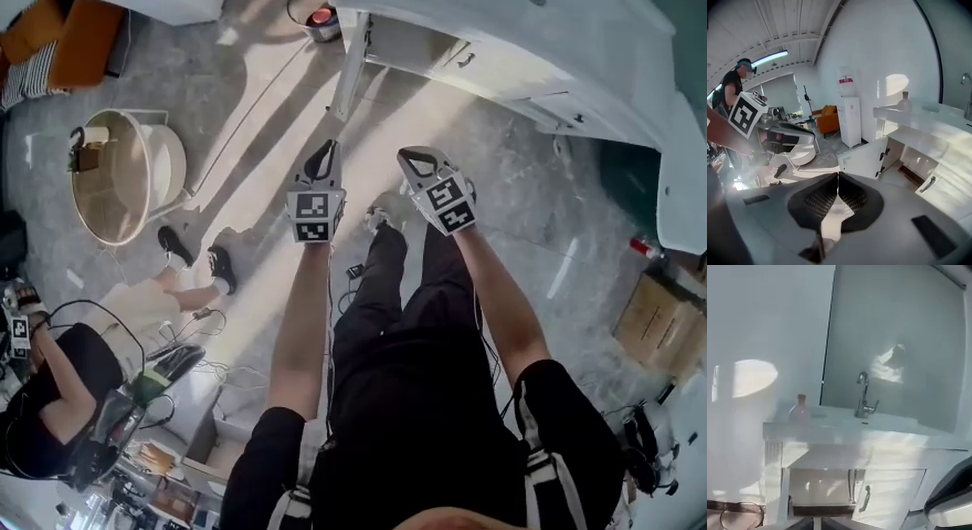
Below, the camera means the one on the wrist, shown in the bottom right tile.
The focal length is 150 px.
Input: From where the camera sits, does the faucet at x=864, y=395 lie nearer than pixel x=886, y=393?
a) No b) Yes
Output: b) Yes
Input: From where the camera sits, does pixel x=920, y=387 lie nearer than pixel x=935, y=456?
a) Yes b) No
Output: b) No
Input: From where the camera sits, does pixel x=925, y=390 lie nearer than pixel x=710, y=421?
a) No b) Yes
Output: a) No
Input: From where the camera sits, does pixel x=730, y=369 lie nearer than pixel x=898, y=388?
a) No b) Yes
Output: b) Yes
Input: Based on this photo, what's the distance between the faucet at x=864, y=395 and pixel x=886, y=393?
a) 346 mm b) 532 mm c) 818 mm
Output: a) 346 mm
